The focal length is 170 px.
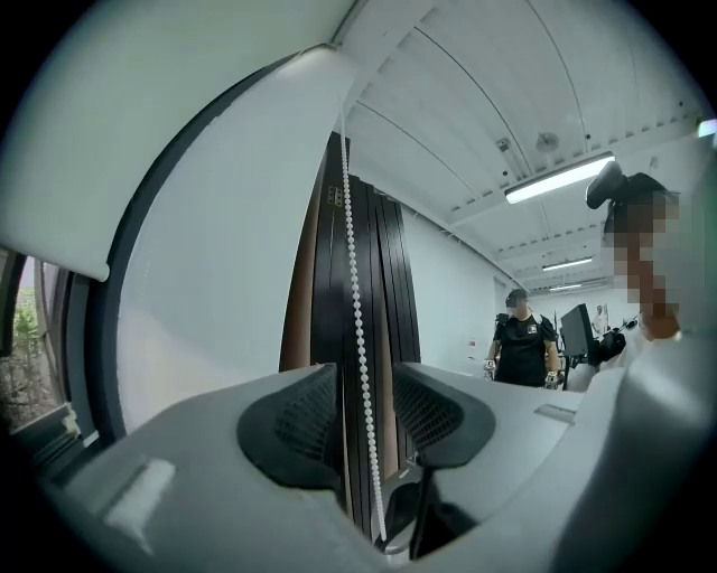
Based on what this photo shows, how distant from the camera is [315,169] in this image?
0.978 ft

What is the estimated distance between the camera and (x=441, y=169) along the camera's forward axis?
4.881ft

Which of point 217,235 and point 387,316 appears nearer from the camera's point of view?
point 217,235

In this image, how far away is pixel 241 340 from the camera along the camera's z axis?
0.195 m

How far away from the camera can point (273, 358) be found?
0.692 ft

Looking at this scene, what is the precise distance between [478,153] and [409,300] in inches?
68.37

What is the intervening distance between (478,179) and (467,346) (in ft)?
6.744

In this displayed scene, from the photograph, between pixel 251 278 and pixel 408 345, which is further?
pixel 408 345

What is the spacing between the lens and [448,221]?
211.2 centimetres

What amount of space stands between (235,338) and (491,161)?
2190mm

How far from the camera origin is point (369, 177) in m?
1.618

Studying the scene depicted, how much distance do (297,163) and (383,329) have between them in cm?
45.7

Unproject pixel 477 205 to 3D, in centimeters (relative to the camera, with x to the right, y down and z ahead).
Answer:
(145.8, -96.3, 173.8)

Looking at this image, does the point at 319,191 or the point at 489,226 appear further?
the point at 489,226

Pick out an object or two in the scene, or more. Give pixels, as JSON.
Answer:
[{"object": "person", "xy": [524, 349]}, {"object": "white bead chain", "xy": [356, 313]}]

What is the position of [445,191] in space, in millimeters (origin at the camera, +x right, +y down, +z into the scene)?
(1032, -1105, 1776)

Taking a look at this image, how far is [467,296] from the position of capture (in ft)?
7.639

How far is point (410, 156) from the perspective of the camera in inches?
55.52
